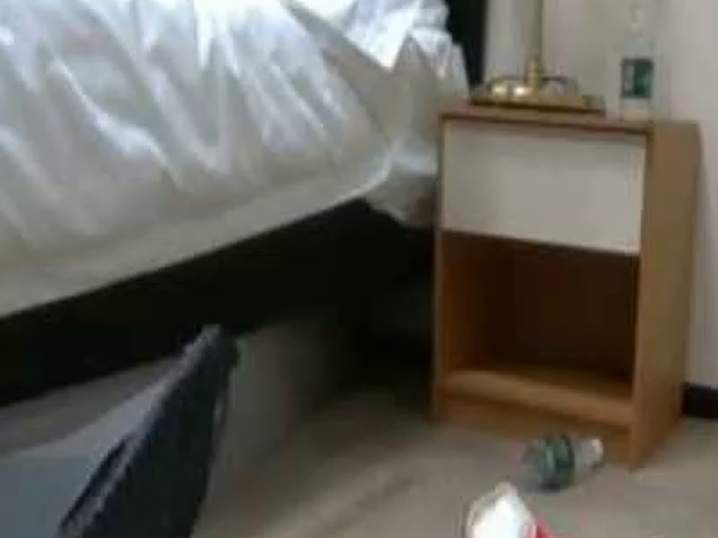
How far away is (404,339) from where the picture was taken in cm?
177.1

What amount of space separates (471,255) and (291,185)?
0.42 m

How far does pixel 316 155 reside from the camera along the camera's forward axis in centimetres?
120.8

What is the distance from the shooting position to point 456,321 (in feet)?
4.87

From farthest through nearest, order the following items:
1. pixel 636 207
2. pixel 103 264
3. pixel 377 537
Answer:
pixel 636 207 > pixel 377 537 > pixel 103 264

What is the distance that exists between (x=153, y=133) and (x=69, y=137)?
10.0 cm

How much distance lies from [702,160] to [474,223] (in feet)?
1.35

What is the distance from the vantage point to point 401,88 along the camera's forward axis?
126.5 centimetres

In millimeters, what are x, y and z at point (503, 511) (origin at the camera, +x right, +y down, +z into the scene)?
(173, 218, 1026)

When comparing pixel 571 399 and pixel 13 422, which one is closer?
pixel 13 422

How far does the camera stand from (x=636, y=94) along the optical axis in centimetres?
140.1

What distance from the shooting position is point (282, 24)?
1.20 meters

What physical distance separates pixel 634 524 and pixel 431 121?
561mm

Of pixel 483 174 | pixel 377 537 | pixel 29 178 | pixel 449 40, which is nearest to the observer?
pixel 29 178

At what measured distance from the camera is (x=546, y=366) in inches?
60.27

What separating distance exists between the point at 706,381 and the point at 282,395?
73.8cm

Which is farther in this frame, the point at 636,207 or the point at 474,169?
the point at 474,169

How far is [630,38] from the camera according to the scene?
1.43m

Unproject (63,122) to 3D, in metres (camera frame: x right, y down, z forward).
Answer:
(-0.277, -0.103, 0.936)

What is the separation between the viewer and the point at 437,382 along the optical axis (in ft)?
4.84

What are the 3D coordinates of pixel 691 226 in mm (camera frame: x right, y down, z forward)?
(565, -59, 1425)

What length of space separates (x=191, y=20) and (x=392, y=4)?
0.881 feet

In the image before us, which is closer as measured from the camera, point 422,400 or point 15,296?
point 15,296
